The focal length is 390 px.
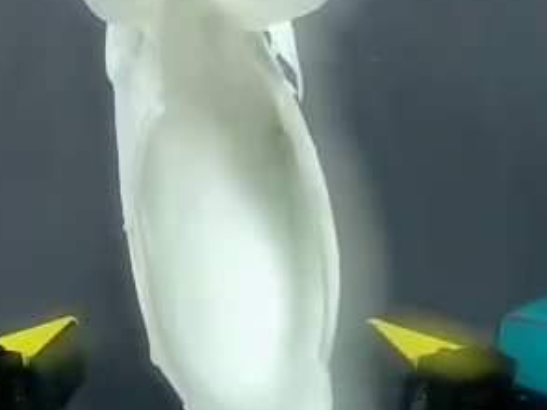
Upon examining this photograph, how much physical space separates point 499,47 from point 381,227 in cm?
20.5

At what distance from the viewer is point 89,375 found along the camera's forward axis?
19.9cm

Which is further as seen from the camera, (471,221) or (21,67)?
(471,221)

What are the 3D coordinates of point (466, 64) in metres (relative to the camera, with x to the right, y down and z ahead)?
(0.158, -0.109, 0.273)

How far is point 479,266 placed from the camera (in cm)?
26.0

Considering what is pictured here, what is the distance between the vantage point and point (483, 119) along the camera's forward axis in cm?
27.1

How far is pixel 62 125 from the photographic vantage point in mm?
206

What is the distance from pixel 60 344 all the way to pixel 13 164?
0.16 metres

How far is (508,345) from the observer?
250 mm

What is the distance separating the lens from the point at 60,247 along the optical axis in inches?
7.94

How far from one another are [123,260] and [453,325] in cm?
22.6

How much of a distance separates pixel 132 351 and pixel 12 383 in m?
0.15

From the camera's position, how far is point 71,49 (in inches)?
8.26

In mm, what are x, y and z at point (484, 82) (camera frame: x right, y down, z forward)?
(175, -95, 275)

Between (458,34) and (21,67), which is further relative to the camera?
(458,34)

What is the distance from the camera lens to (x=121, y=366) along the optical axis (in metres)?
0.20

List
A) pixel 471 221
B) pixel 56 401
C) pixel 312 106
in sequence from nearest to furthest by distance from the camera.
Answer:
pixel 56 401, pixel 312 106, pixel 471 221
